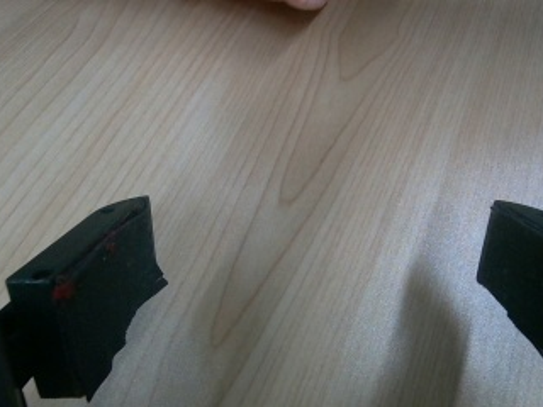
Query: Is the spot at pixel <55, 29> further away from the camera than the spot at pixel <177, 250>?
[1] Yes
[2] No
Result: 1
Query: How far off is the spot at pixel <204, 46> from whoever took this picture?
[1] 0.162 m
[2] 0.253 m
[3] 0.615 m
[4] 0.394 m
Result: 1
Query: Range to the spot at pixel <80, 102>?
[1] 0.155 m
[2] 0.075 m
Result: 1
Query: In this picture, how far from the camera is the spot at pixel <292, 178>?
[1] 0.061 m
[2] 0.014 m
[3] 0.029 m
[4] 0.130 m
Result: 4
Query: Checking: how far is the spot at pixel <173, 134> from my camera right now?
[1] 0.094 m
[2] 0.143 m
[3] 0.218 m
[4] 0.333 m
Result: 2
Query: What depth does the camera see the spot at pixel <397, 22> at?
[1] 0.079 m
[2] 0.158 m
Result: 2
